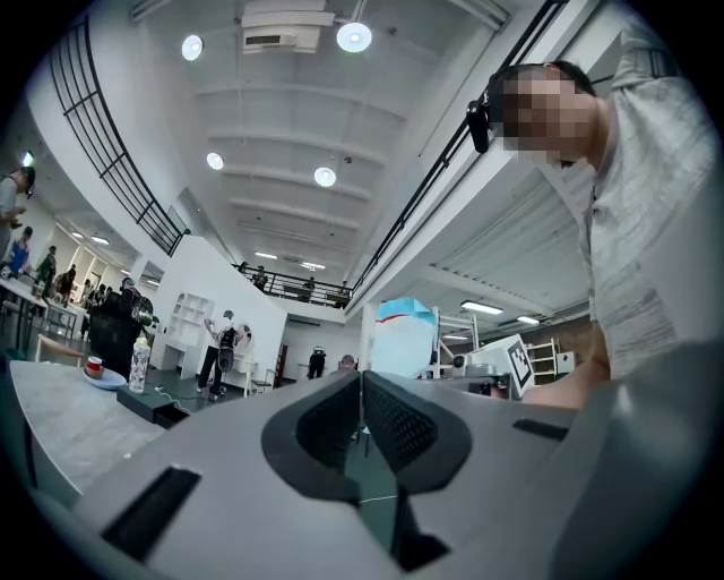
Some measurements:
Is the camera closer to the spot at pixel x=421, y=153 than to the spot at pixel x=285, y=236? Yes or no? yes
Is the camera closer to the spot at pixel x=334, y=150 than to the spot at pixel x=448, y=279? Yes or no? no
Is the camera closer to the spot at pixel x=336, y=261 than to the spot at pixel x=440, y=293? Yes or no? no
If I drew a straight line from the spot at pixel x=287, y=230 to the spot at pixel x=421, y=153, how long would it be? Close to 6.08 metres.
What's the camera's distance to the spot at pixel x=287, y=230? It's 6.97 metres away.
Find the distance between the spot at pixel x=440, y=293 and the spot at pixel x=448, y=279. My estimate is 1.05 metres.
